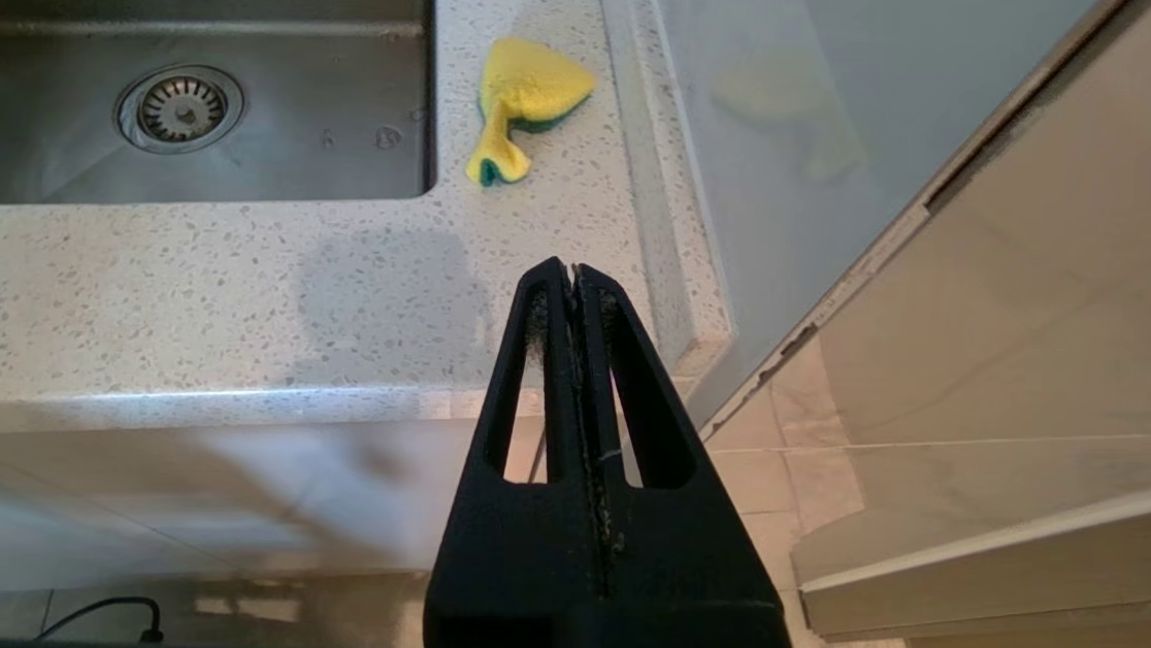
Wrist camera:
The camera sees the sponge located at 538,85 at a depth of 35.2 centimeters.
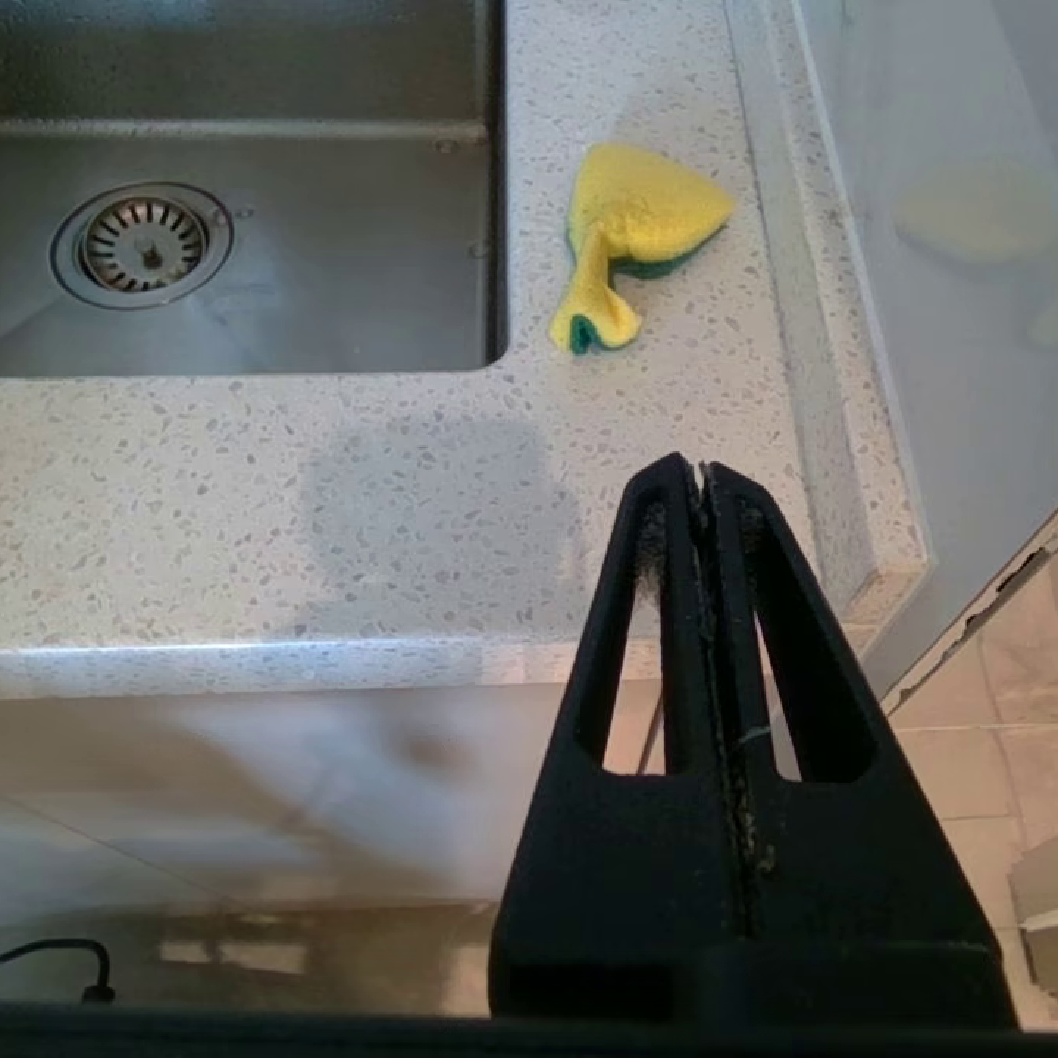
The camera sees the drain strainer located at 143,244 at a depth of 63.5 centimeters.
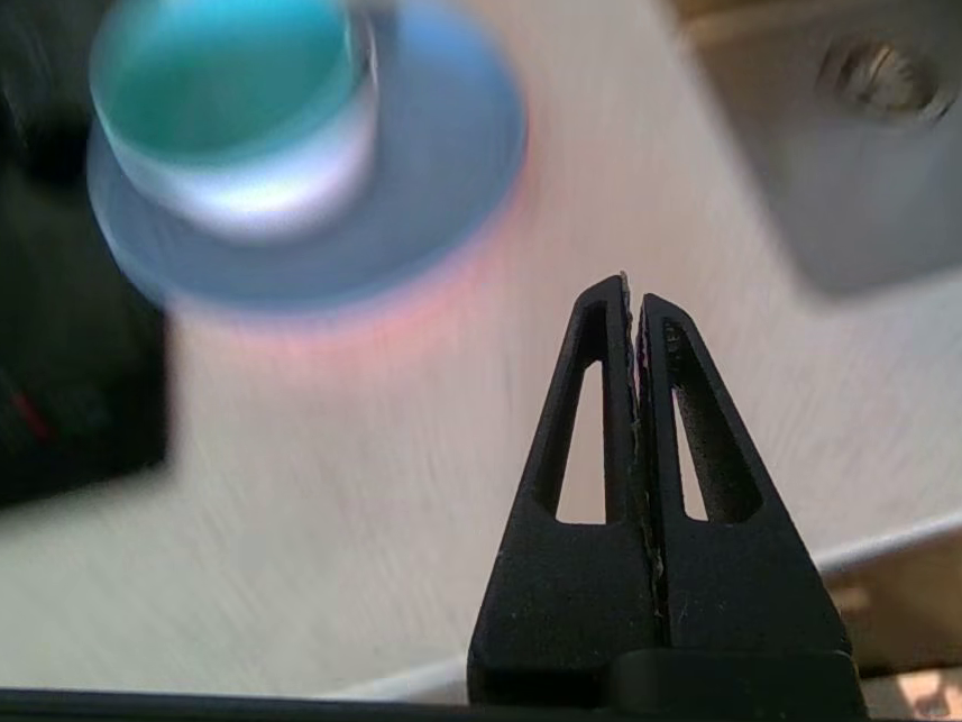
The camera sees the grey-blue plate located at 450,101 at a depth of 37.6 centimeters.
